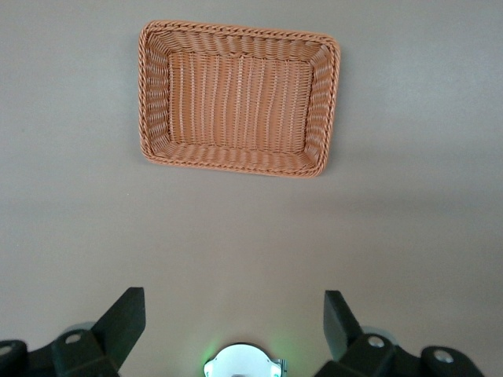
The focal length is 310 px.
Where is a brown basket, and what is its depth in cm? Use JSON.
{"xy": [238, 98], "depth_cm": 58.7}
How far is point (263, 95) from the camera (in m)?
0.583
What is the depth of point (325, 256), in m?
0.663
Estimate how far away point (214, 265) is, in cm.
68.0
